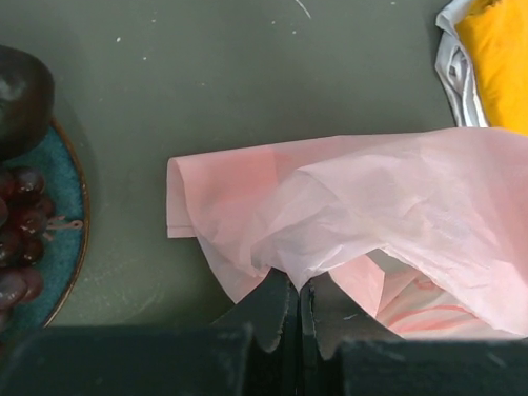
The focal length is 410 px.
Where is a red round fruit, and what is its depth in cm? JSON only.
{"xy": [3, 286], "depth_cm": 20.7}
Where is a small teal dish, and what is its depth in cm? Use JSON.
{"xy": [53, 156], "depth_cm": 25.1}
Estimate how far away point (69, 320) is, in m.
0.28
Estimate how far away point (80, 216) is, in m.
0.26
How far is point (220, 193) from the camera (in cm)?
31.5
